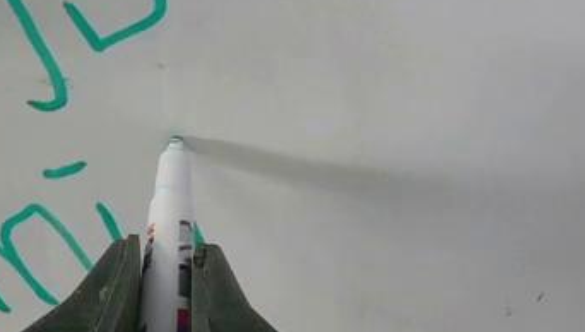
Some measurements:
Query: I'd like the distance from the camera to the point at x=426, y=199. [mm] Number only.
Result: 217
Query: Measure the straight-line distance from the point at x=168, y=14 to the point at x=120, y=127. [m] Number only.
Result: 0.035
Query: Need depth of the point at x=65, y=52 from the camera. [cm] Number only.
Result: 17.5
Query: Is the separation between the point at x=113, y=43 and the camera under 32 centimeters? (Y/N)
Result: Y.
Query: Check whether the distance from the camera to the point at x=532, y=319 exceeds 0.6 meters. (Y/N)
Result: N.
